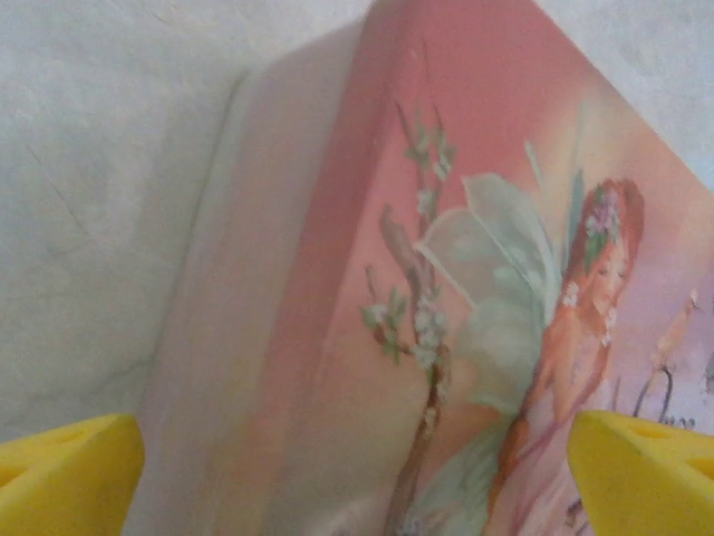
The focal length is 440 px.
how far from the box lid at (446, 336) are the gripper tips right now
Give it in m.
It's 0.032 meters.

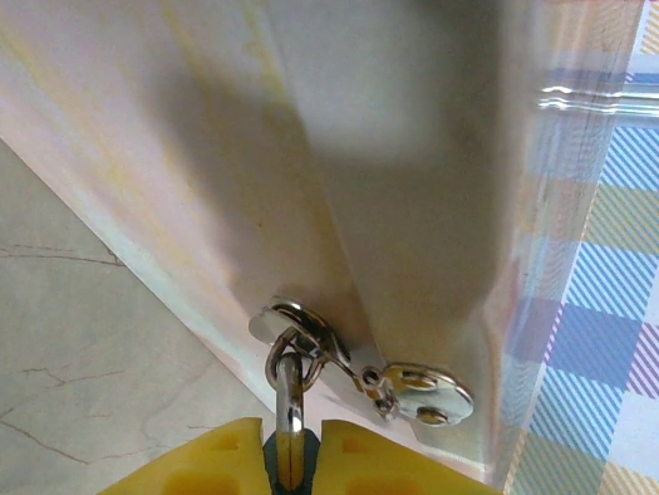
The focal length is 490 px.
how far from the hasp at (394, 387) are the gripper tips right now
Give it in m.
It's 0.026 meters.

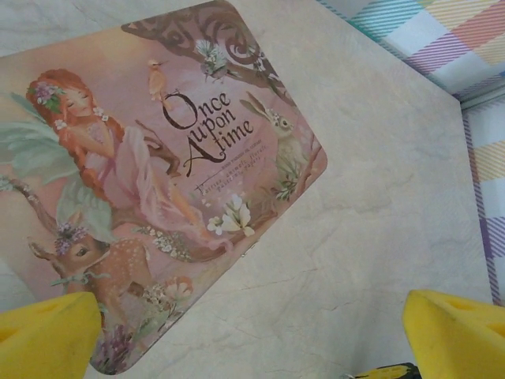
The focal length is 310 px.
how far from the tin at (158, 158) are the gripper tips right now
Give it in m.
It's 0.136 meters.

